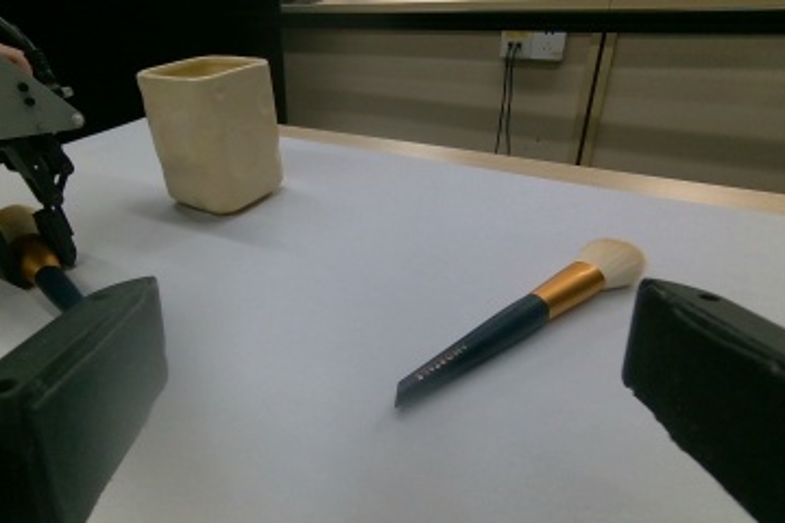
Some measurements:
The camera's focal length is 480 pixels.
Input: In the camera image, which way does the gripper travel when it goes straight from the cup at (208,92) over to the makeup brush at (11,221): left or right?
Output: left
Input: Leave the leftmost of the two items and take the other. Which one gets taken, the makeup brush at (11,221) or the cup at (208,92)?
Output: the cup
